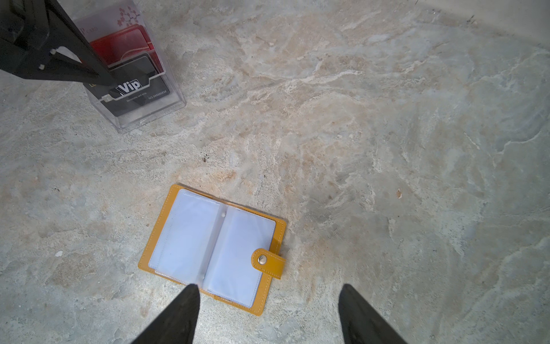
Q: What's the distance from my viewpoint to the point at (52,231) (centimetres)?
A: 25.8
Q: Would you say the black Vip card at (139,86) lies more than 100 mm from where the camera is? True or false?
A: True
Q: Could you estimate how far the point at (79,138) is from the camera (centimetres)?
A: 29.2
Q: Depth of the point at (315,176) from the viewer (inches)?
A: 10.2
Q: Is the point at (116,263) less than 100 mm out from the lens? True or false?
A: False
